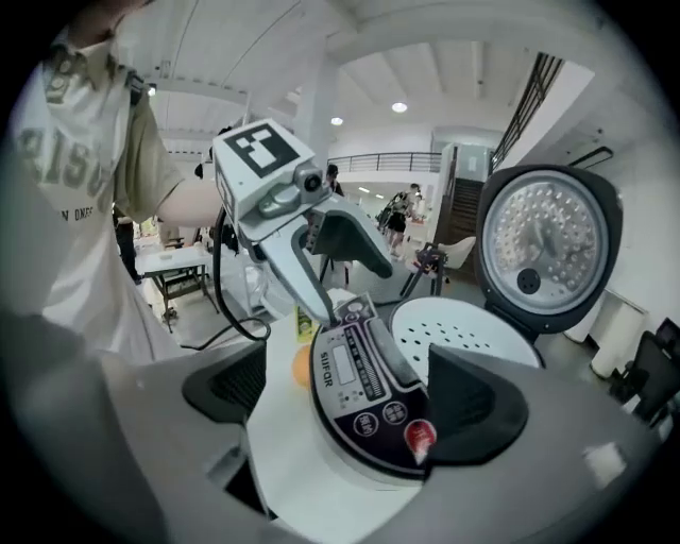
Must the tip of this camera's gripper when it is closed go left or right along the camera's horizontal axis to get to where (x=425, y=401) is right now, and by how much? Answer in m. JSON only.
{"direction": "right", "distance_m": 0.061}

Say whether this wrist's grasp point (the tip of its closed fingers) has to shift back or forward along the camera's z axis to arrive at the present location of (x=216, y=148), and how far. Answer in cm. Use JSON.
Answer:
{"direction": "back", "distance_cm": 2.1}

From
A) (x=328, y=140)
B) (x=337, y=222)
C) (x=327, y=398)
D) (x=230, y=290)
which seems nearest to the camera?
(x=327, y=398)

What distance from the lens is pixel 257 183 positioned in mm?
104

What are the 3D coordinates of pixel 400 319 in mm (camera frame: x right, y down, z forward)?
(88, 83, 244)

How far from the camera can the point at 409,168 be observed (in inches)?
209.64

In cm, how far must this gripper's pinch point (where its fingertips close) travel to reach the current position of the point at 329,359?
3.9

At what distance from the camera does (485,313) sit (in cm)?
23.6

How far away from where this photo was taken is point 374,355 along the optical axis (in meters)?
0.127

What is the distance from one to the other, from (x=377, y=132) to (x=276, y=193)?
7.695m

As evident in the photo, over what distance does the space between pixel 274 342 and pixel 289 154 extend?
0.420 meters

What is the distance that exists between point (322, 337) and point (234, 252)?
1.382 meters

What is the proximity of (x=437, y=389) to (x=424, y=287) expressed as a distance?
2.214 meters

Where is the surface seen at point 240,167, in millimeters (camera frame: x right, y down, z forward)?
(-79, -76, 96)

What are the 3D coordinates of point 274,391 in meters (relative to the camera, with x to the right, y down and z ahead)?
(-0.141, 0.247, 0.257)

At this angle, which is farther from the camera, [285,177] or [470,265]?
[470,265]

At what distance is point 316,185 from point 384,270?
109 mm

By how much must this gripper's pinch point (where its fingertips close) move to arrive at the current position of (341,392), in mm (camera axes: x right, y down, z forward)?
(4, 40, -5)

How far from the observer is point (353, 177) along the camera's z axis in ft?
21.931

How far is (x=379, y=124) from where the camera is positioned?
5.096 metres

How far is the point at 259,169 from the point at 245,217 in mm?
41

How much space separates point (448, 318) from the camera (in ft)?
0.912

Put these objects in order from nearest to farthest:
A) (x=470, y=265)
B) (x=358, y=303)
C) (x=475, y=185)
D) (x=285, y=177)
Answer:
1. (x=285, y=177)
2. (x=358, y=303)
3. (x=470, y=265)
4. (x=475, y=185)

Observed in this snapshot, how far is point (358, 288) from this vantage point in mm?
1824

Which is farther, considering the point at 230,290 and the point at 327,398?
the point at 230,290

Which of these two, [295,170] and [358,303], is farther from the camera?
[358,303]

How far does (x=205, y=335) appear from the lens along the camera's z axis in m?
1.139
